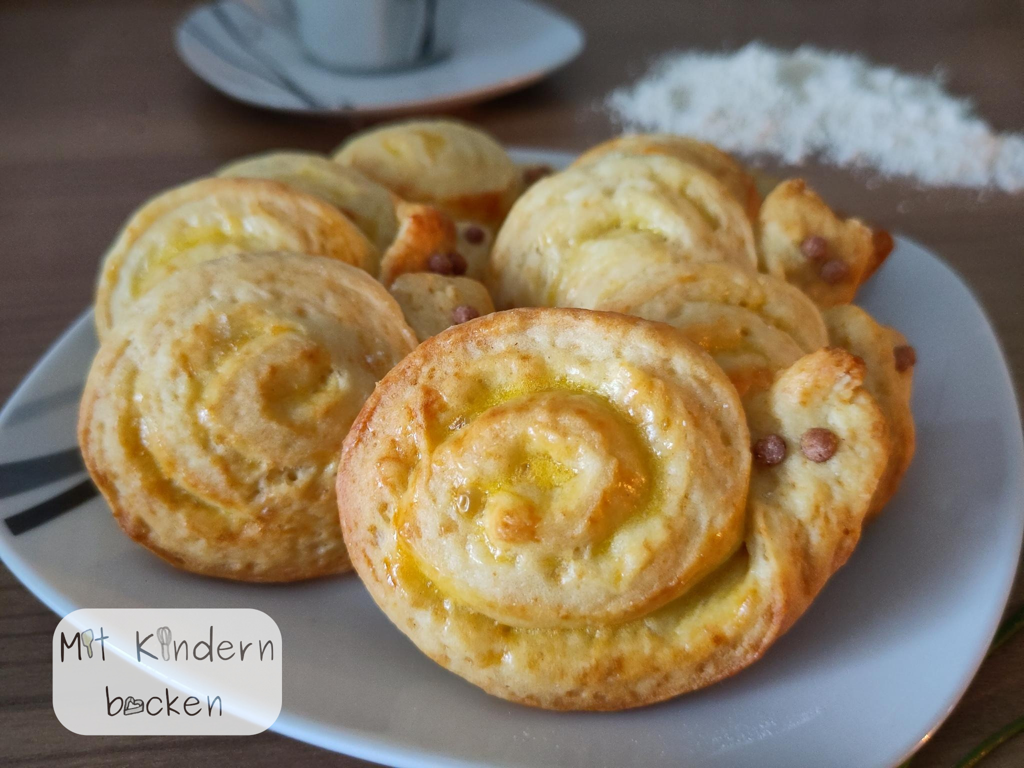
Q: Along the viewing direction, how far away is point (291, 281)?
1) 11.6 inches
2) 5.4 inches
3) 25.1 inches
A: 1
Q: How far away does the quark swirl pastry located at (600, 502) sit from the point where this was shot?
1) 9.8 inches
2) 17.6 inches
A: 1
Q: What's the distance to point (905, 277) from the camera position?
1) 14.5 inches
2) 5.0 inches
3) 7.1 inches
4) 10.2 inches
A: 1
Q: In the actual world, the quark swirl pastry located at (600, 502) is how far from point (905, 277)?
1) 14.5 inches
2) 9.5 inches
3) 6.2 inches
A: 3
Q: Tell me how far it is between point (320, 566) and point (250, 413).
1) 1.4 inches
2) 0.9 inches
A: 1
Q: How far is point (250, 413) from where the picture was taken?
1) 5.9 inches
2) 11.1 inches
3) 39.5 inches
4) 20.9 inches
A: 2
